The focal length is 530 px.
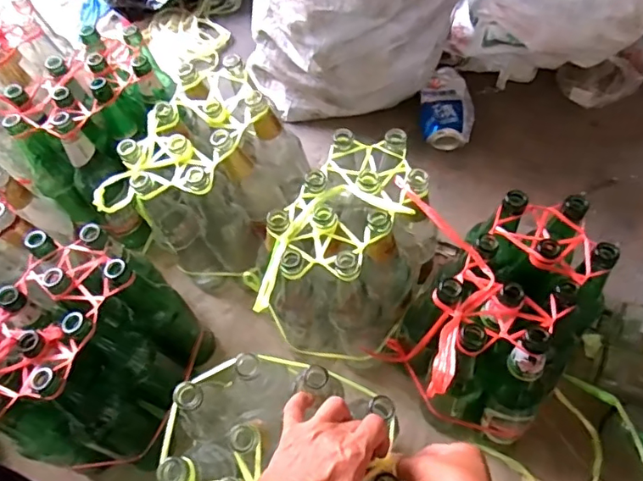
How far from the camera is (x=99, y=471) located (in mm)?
708

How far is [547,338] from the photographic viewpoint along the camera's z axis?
53.2 centimetres

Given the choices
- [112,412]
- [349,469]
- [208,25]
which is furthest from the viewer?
[208,25]

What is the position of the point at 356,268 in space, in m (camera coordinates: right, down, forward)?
(0.039, 0.031, 0.579)

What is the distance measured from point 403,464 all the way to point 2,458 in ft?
1.85

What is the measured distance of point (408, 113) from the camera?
945 mm

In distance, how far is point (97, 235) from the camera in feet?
2.01

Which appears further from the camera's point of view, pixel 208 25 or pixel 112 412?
pixel 208 25

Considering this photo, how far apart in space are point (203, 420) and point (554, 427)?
0.48 m

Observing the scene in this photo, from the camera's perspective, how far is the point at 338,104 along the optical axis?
2.866ft

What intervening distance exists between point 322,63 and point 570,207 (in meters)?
0.41

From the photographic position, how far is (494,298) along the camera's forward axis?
558mm

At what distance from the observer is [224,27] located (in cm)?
107.8

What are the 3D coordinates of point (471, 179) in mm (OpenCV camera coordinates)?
(250, -101, 879)

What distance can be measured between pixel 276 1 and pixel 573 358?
660 millimetres

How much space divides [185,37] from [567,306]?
2.837ft

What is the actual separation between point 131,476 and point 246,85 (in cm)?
55.3

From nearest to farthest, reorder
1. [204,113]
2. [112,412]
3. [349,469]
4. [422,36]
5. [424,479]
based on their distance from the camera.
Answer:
[349,469] < [424,479] < [112,412] < [204,113] < [422,36]

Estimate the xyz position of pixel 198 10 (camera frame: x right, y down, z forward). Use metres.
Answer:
(-0.252, -0.474, 1.085)

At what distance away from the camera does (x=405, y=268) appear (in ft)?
2.27

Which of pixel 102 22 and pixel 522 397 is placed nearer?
pixel 522 397

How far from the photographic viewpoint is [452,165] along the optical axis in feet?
2.95

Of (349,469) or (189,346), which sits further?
(189,346)
